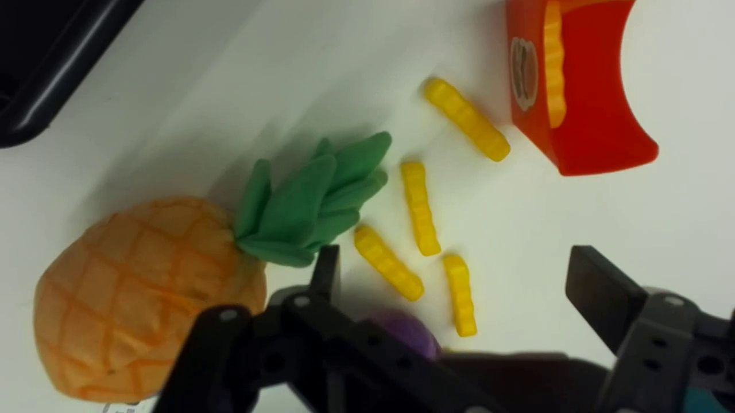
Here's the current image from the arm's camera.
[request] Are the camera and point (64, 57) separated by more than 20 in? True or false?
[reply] False
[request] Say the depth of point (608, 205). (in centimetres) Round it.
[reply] 24 cm
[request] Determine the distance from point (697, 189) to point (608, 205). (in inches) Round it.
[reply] 2 in
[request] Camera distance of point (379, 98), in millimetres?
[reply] 211 mm
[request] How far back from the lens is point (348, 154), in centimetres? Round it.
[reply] 19 cm
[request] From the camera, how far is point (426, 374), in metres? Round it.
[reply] 0.08 m
